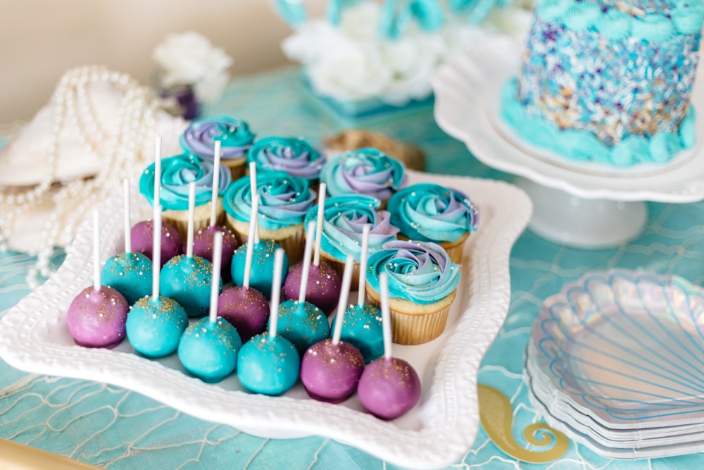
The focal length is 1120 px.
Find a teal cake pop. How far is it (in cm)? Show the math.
Position in the image: (156, 313)
Edges: (155, 356), (158, 204)
Size in pixels = sqrt((158 - 155)^2 + (356 - 204)^2) = 152 px
Real size: about 10.4 cm
Distance from the camera = focal length * real size / size in pixels = 1120 * 10.4 / 152 = 76.6 cm
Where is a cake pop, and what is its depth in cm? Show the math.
Position in the image: (210, 335)
Edges: (206, 382), (219, 232)
Size in pixels = sqrt((219 - 206)^2 + (382 - 232)^2) = 151 px
Real size: about 10.1 cm
Distance from the camera = focal length * real size / size in pixels = 1120 * 10.1 / 151 = 74.9 cm
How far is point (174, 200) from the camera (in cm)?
85.6
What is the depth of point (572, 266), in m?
1.026
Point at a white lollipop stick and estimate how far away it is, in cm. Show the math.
Position in the image: (156, 253)
Edges: (155, 299), (158, 204)
Size in pixels = sqrt((158 - 155)^2 + (299 - 204)^2) = 95 px
Real size: about 6.5 cm
Distance from the camera = focal length * real size / size in pixels = 1120 * 6.5 / 95 = 76.6 cm
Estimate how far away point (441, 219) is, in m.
0.842
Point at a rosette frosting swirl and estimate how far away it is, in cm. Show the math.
Position in the image: (352, 225)
Edges: (305, 224), (398, 229)
Size in pixels = sqrt((398 - 305)^2 + (229 - 224)^2) = 93 px
Real size: about 6.9 cm
Distance from the camera = focal length * real size / size in pixels = 1120 * 6.9 / 93 = 83.1 cm
